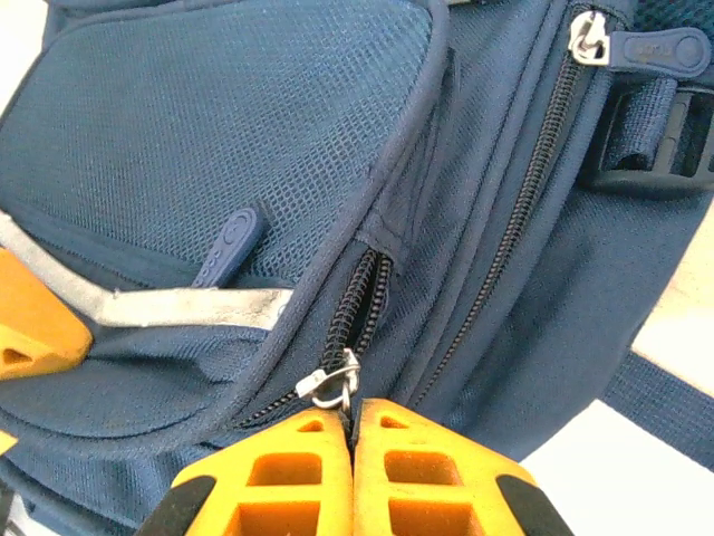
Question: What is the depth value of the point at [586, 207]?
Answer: 147 mm

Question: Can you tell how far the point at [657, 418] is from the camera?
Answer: 159 mm

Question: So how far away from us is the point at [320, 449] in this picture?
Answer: 71 mm

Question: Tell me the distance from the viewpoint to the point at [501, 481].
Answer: 61 mm

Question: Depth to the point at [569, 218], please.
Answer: 147 mm

